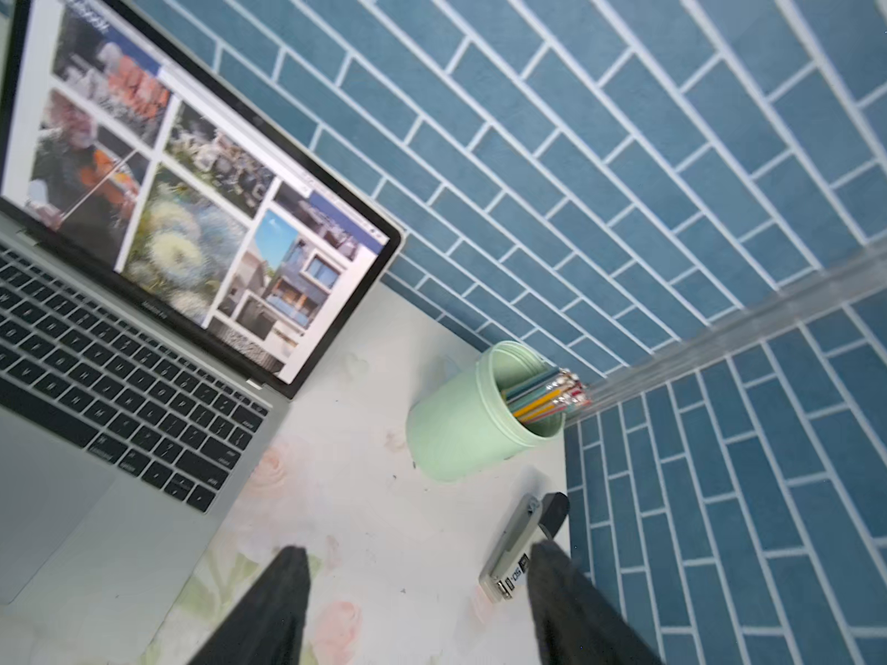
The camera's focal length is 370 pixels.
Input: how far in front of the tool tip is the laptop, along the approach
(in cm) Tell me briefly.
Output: Roughly 24.4 centimetres ahead of the tips.
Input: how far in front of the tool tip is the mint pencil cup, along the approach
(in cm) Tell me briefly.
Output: Roughly 25.5 centimetres ahead of the tips.
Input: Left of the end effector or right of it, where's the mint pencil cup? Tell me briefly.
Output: My answer: right.
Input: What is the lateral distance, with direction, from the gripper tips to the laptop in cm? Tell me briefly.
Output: Roughly 27.7 centimetres left for the laptop.
